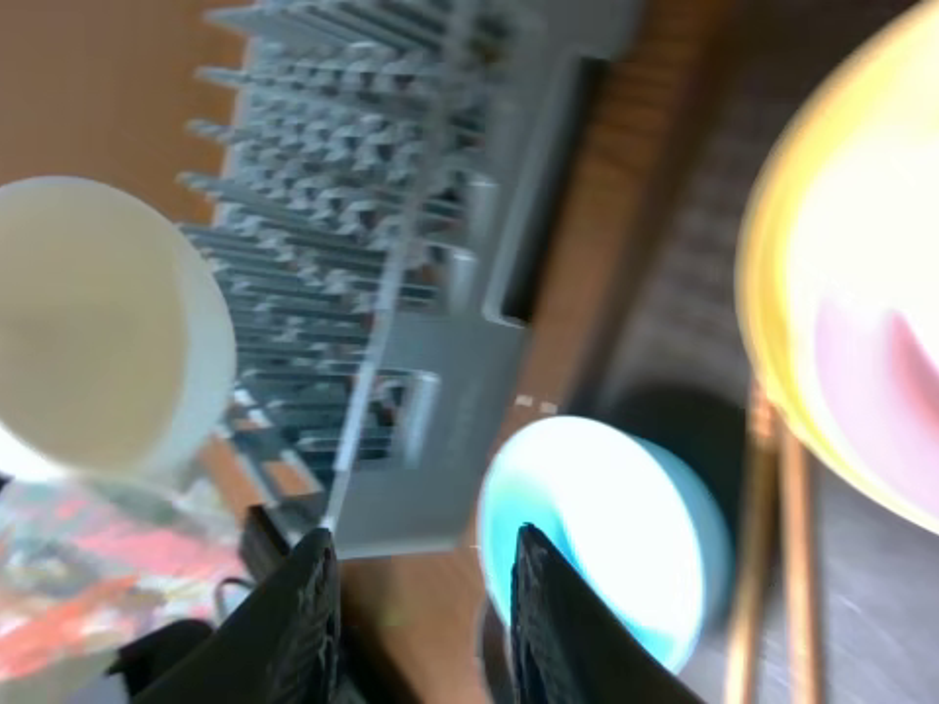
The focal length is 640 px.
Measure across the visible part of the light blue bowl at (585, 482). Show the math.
Actual span ≈ 11.6 cm
Edges: (479, 501), (729, 573)
Apparent span = √((729 − 479)² + (573 − 501)²) = 260 px
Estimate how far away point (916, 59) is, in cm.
21.4
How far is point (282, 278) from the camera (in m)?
0.588
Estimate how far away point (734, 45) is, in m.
0.282
